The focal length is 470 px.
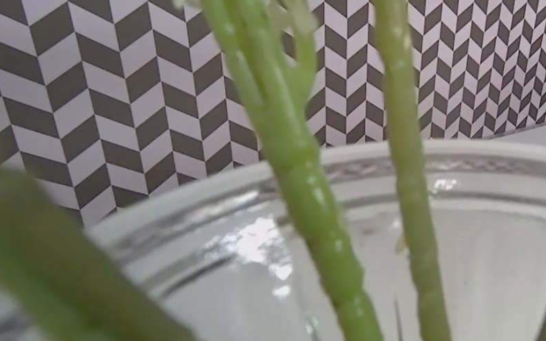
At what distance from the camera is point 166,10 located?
1.389 ft

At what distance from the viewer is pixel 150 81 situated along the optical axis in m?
0.444

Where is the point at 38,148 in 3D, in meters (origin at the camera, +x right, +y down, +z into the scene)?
(-0.171, -0.017, 0.431)

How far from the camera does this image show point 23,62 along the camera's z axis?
40.3cm

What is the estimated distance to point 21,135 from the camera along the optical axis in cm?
42.2

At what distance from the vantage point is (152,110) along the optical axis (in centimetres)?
45.5

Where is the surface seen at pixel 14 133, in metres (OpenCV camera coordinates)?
(-0.182, -0.026, 0.421)

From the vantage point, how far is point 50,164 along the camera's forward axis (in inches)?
17.31

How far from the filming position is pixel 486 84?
609mm

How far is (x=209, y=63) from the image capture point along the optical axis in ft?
1.497

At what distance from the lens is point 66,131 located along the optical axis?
1.428ft
